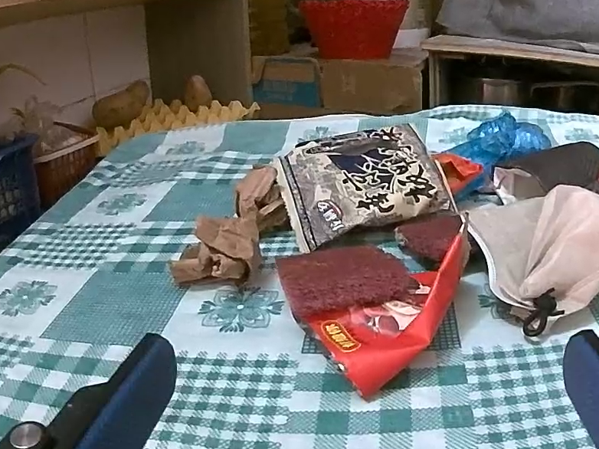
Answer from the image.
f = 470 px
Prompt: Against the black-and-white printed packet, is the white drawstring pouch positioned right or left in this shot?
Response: Right.

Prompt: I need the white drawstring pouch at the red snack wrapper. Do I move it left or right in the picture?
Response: Left.

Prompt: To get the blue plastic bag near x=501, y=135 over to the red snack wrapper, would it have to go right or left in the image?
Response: Left.

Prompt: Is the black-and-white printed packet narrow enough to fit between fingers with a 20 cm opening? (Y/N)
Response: Y.

